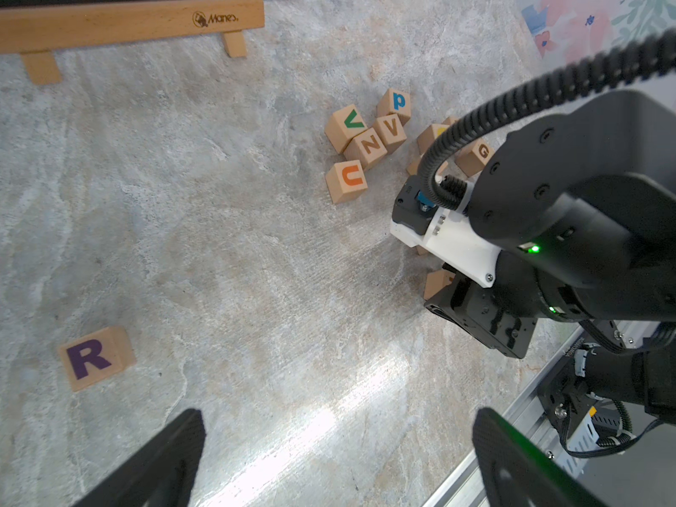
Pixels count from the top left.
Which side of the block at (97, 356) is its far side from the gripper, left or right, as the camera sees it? left
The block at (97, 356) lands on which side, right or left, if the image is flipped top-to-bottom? left
